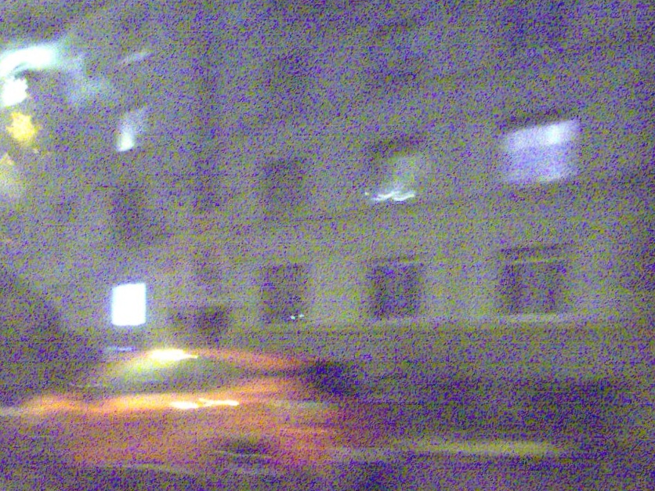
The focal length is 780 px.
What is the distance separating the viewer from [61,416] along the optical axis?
24.7 ft

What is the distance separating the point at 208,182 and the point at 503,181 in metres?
9.89

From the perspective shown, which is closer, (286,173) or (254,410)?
(254,410)

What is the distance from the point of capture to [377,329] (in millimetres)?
20429

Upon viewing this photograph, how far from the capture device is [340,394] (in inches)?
260

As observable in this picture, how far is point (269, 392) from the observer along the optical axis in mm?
6427

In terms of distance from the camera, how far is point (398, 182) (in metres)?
25.5

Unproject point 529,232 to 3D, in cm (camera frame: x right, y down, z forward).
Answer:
(453, -24, 1865)

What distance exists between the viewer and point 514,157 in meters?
19.5

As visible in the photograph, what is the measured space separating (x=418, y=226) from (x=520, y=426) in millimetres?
9591

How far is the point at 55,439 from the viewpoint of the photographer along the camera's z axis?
7547 mm

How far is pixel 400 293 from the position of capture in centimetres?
2070

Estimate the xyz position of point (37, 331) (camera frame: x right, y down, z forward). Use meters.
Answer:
(-8.51, 2.43, 22.08)

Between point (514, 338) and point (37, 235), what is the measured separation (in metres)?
19.0

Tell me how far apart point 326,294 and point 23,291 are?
8.97 meters

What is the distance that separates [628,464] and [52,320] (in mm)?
18004

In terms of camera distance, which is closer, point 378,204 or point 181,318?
point 378,204

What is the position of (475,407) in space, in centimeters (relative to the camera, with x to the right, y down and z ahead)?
(211, 229, 1147)

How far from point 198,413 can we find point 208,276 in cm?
1826

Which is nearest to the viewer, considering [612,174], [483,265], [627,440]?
[627,440]

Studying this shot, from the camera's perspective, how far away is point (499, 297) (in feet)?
62.3

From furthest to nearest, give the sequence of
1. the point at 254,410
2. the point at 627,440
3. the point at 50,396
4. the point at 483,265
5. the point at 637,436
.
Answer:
the point at 483,265 → the point at 627,440 → the point at 637,436 → the point at 50,396 → the point at 254,410

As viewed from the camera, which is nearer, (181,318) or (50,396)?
(50,396)
